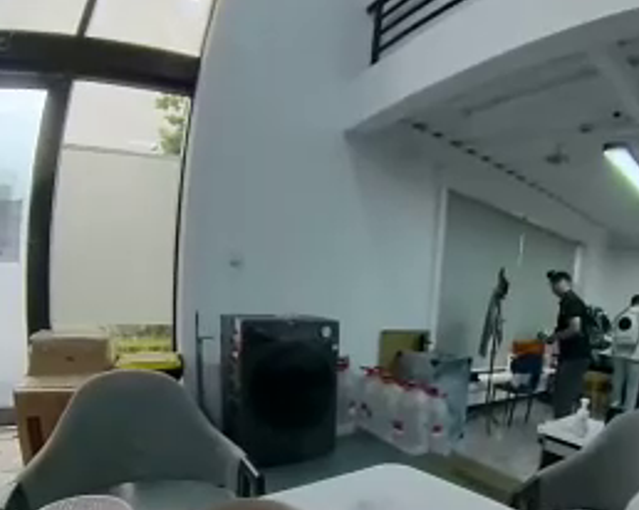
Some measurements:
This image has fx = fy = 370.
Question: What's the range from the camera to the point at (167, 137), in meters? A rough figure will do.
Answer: Roughly 3.29m

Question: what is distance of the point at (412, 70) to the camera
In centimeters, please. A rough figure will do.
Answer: Roughly 284cm

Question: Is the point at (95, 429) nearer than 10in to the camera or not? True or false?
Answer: False

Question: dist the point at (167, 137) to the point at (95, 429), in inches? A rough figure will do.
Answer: Roughly 115in

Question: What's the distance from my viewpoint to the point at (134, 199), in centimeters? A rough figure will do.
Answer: Roughly 313cm

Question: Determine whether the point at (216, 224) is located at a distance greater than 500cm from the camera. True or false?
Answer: False

